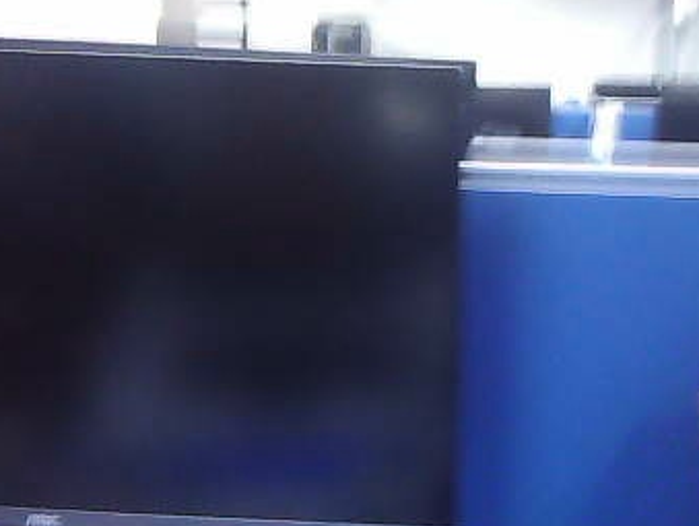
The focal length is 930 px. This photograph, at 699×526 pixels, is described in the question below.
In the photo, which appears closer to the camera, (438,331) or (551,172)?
(438,331)

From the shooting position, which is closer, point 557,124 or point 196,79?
point 196,79

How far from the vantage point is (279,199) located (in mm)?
667

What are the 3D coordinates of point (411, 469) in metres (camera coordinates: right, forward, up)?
(0.045, 0.683, -0.152)

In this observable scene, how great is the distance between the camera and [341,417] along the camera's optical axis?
68.5cm

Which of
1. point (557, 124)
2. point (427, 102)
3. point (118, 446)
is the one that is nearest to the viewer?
point (427, 102)

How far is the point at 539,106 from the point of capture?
11.470 ft

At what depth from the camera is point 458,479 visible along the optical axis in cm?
68.1

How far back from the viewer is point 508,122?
3493mm

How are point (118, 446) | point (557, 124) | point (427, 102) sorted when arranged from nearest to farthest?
point (427, 102) < point (118, 446) < point (557, 124)

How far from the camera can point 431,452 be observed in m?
0.68

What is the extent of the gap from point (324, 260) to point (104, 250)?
0.513ft

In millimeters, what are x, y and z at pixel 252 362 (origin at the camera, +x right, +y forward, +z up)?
(-70, 689, -72)

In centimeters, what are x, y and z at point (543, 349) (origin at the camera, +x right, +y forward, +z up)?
(16.3, 77.4, -7.3)

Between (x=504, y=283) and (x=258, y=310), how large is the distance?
21.3 centimetres

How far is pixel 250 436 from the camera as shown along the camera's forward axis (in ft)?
2.29

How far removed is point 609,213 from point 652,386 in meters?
0.15

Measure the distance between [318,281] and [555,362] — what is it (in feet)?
0.76

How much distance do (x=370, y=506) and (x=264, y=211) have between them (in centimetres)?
23.0

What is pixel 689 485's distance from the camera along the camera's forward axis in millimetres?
771

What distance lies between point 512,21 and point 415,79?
444.2 cm

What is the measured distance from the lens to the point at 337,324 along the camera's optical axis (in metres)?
0.68

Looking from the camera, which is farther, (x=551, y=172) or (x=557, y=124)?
(x=557, y=124)
